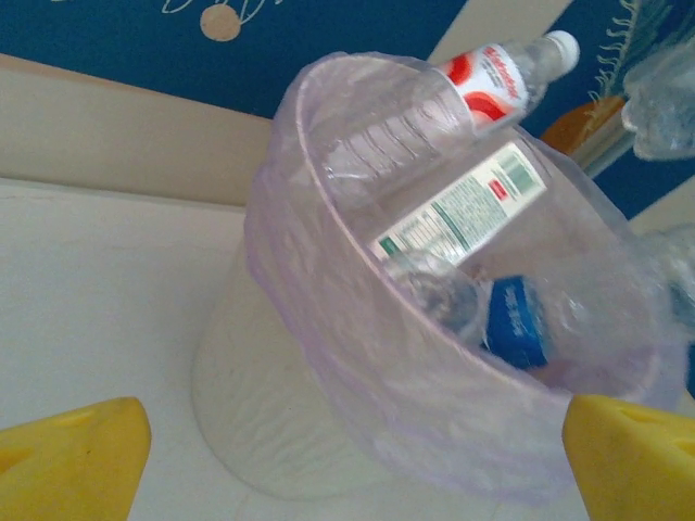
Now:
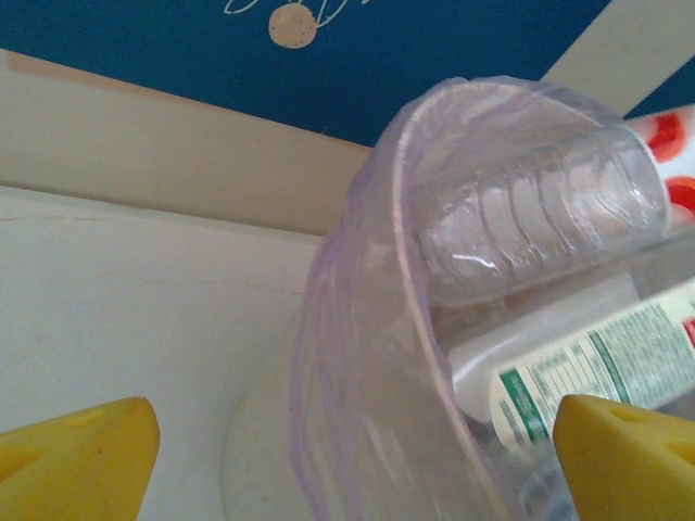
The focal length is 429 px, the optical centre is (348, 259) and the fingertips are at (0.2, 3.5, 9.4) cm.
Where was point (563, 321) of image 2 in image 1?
[415, 202]
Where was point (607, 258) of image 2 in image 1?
[440, 159]
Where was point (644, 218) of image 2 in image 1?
[458, 127]
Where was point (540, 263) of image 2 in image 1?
[396, 169]
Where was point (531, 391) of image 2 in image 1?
[400, 247]
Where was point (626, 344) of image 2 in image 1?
[455, 205]
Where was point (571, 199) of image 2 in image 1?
[411, 126]
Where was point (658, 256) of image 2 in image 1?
[473, 152]
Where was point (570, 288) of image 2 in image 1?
[423, 183]
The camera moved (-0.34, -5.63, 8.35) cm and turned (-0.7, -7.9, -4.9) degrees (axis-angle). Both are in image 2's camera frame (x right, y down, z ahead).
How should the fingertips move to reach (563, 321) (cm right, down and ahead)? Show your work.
Match in image 1: (415, 202)
Lens distortion: small
With the camera's turn undone = (415, 202) rotated by (0.7, 7.9, 4.9) degrees = (483, 203)
Disparity in y = 203 - 321 = -118 px
Pixels from centre = 203 - 259 = -56 px
Depth = (focal length · move down - pixels from centre · move ahead) / disparity = (429 · (-5.63) - (-56) · 8.35) / (-118) = (-2415.27 - (-467.6)) / (-118) = -1947.67 / (-118) = 16.5 cm
Right of the camera = (x - centre x) · depth / focal length = (563 - 348) · 16.5 / 429 = 8.3 cm
Down from the camera = (y - centre y) · depth / focal length = (321 - 259) · 16.5 / 429 = 2.4 cm
Offset = (right, down, depth) - fingertips = (8.3, 2.4, 16.5) - (0.2, 3.5, 9.4) = (8.1, -1.1, 7.1) cm
Between the fingers? no
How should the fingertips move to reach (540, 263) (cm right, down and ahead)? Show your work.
Match in image 1: (396, 169)
Lens distortion: small
With the camera's turn undone = (396, 169) rotated by (0.7, 7.9, 4.9) degrees = (465, 168)
Disparity in y = 168 - 263 = -95 px
Pixels from centre = 168 - 259 = -91 px
Depth = (focal length · move down - pixels from centre · move ahead) / disparity = (429 · (-5.63) - (-91) · 8.35) / (-95) = (-2415.27 - (-759.85)) / (-95) = -1655.42 / (-95) = 17.4 cm
Right of the camera = (x - centre x) · depth / focal length = (540 - 348) · 17.4 / 429 = 7.8 cm
Down from the camera = (y - centre y) · depth / focal length = (263 - 259) · 17.4 / 429 = 0.2 cm
Offset = (right, down, depth) - fingertips = (7.8, 0.2, 17.4) - (0.2, 3.5, 9.4) = (7.6, -3.3, 8.0) cm
Between the fingers? no
